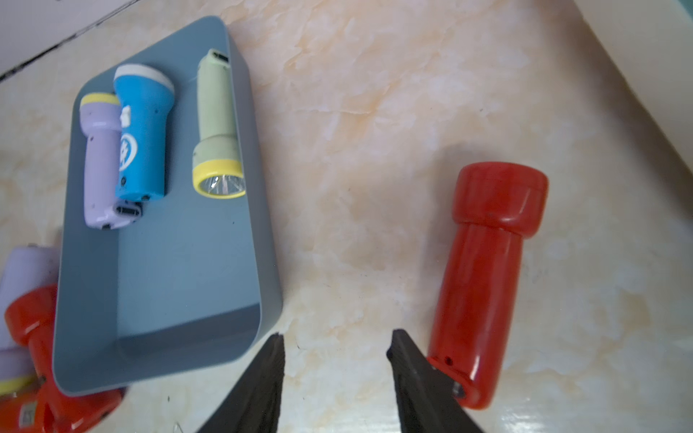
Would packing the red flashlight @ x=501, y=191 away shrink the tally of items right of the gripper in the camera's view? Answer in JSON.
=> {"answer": "yes"}
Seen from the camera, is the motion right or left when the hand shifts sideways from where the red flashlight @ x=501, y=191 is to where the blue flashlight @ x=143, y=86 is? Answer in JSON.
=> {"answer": "left"}
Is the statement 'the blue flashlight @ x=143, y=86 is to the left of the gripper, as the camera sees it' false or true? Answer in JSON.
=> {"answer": "true"}
